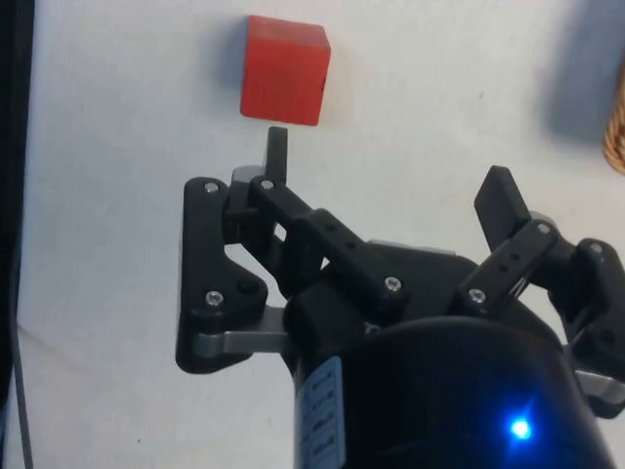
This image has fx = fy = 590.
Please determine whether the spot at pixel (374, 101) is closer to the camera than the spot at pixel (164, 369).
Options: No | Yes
Yes

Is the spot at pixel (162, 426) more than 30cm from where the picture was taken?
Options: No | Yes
Yes

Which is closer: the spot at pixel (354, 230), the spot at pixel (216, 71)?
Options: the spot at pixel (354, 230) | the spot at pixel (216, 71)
the spot at pixel (216, 71)

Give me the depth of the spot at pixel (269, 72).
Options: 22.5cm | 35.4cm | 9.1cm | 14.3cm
35.4cm

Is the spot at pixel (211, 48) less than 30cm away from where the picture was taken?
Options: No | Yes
No

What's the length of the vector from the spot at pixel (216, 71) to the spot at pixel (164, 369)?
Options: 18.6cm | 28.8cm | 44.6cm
28.8cm

